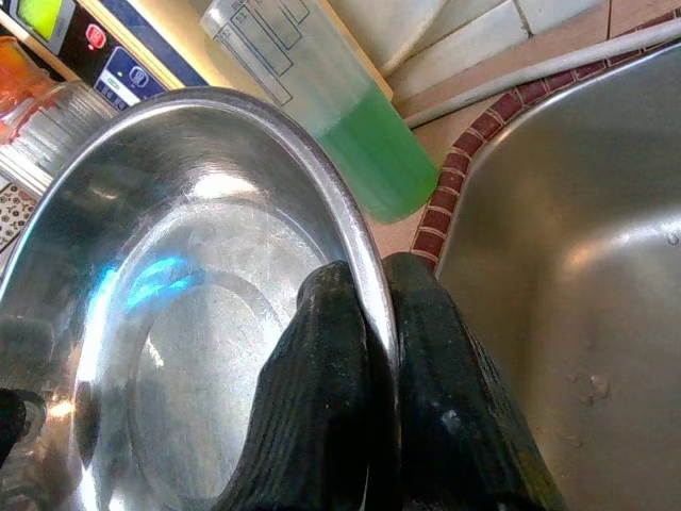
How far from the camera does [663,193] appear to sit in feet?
0.986

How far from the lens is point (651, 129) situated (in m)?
0.271

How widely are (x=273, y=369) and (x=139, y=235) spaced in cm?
13.2

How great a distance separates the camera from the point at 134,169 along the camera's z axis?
0.507ft

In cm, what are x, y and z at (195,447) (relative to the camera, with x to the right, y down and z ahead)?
(-4.7, 6.4, 14.1)

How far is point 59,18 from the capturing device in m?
0.275

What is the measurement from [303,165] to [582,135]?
0.274 meters

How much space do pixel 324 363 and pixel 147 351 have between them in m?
0.129

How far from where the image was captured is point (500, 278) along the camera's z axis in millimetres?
298

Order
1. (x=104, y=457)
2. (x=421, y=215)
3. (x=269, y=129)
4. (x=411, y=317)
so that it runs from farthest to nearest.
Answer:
(x=421, y=215)
(x=104, y=457)
(x=269, y=129)
(x=411, y=317)

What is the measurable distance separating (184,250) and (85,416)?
0.252 feet

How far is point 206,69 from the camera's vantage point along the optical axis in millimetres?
260

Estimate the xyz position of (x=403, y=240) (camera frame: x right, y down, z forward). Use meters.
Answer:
(0.043, -0.009, 0.277)

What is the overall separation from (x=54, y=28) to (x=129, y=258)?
214 millimetres

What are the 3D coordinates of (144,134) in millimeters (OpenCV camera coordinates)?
(-63, -39, 139)

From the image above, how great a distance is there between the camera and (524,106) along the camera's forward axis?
11.70 inches

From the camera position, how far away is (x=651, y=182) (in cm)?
29.8

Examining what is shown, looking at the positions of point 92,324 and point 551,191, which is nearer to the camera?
point 92,324

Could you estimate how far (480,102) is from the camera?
0.329 meters

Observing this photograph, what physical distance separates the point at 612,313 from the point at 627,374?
0.154 ft

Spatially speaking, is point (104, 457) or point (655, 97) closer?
point (104, 457)

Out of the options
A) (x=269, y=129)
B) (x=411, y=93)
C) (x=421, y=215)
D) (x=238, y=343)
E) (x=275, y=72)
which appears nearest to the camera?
(x=269, y=129)

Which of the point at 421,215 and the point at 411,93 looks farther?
the point at 411,93
